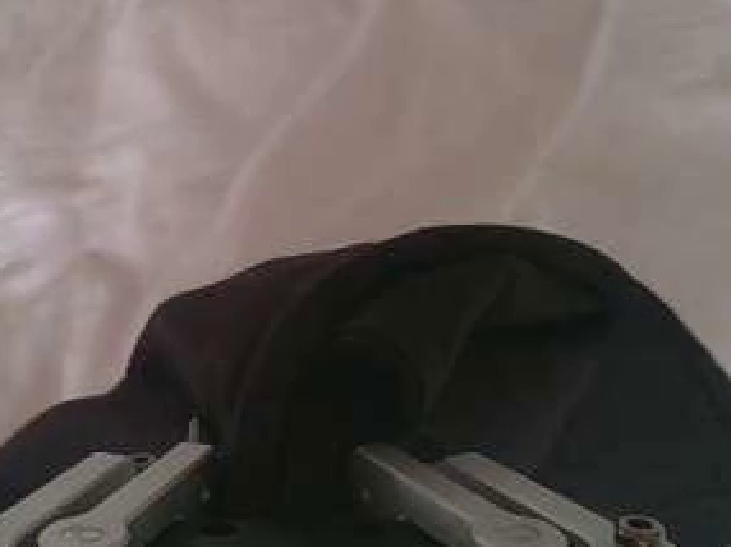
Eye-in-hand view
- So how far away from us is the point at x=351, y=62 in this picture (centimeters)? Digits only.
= 57.3
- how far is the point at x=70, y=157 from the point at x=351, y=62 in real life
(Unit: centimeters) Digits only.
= 17.5
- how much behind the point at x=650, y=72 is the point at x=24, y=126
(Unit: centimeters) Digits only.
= 10.4
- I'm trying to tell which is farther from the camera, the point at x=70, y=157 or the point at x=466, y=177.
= point at x=70, y=157
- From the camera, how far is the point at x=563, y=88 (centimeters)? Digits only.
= 51.5
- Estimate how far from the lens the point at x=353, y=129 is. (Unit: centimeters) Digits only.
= 53.6
